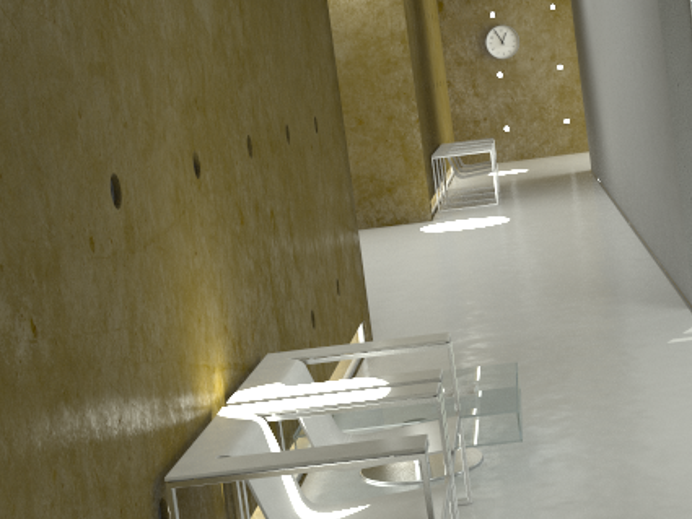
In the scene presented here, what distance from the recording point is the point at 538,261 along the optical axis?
11.8m

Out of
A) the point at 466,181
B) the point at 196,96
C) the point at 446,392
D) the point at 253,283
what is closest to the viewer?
the point at 196,96

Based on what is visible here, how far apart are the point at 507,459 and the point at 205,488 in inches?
75.6

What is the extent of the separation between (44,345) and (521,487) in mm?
2868

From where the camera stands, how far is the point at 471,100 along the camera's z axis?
23.7 meters

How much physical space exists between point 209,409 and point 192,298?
1.19 ft

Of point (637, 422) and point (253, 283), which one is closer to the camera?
point (253, 283)

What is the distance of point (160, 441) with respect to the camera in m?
4.10

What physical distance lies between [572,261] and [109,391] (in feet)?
27.0

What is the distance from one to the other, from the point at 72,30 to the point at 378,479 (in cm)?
292

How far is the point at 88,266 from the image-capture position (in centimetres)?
363

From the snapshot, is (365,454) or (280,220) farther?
(280,220)

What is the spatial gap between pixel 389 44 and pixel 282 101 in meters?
9.21

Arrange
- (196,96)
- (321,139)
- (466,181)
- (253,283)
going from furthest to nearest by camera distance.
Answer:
1. (466,181)
2. (321,139)
3. (253,283)
4. (196,96)

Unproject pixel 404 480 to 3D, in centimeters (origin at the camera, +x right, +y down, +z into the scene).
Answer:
(24, 91, 599)

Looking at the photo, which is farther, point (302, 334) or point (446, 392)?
point (302, 334)

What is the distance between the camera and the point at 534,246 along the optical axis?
12.8 metres

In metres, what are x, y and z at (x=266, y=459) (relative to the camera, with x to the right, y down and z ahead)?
(-0.21, 0.55, 4.02)

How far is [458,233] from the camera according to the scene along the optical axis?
14.6 meters

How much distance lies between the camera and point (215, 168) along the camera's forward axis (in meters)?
5.22

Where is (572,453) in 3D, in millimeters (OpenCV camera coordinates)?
(951, 812, 6060)

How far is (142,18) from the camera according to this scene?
14.5 feet

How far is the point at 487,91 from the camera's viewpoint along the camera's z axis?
2368 cm
